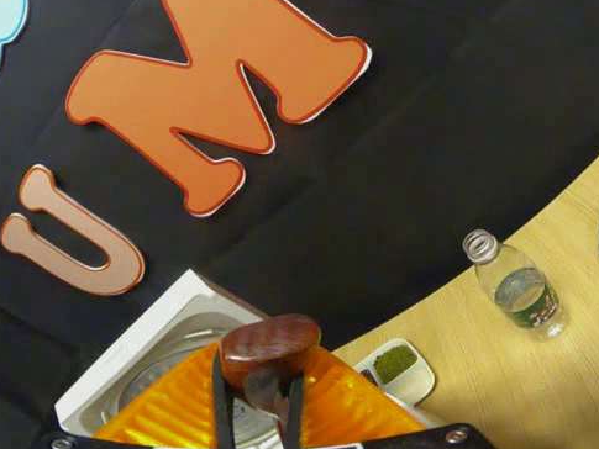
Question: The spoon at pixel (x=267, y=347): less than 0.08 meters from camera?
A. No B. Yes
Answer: A

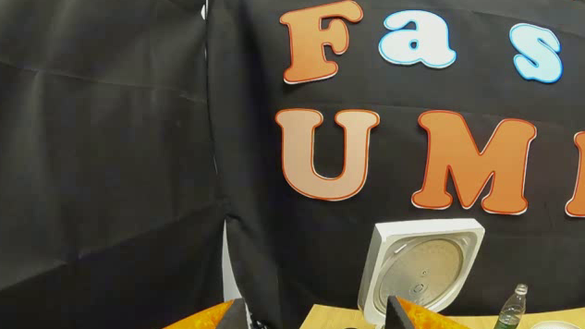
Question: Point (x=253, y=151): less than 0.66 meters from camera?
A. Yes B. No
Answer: B

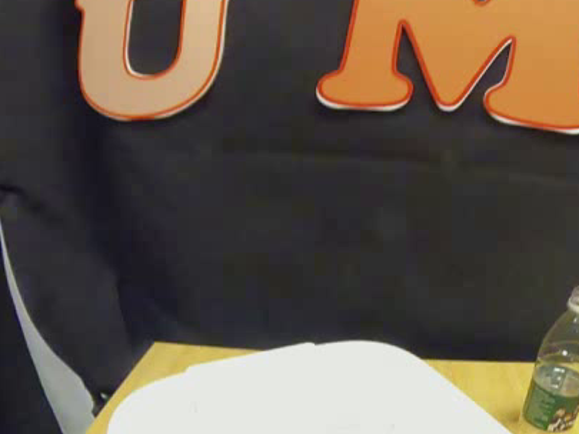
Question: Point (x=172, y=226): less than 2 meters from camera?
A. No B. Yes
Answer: B

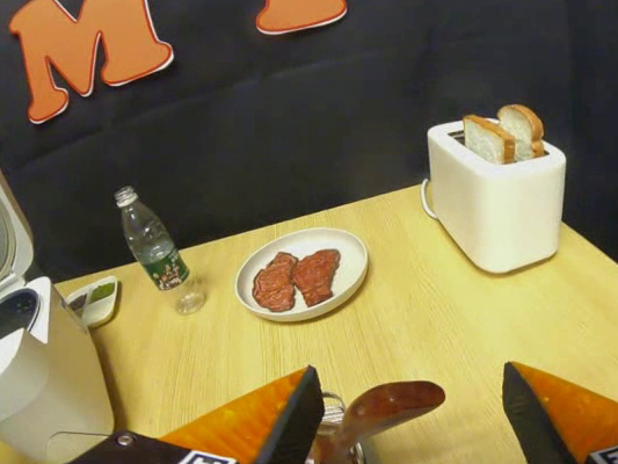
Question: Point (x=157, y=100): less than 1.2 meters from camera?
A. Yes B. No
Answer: A

